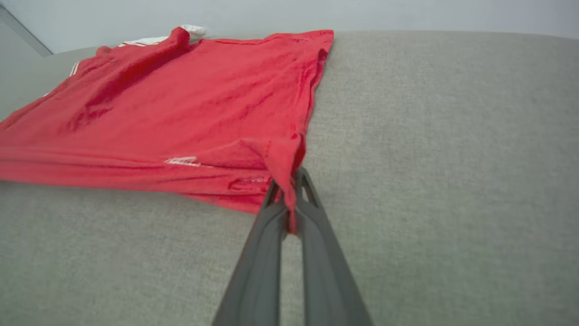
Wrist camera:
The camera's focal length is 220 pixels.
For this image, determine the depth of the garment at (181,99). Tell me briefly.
The depth is 23.9 cm.

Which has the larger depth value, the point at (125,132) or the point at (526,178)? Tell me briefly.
The point at (125,132) is deeper.

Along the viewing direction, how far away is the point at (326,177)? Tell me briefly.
Looks like 16.5 cm.

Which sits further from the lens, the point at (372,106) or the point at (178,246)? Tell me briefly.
The point at (372,106) is the farther one.

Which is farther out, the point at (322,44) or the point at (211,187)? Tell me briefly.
The point at (322,44) lies farther out.

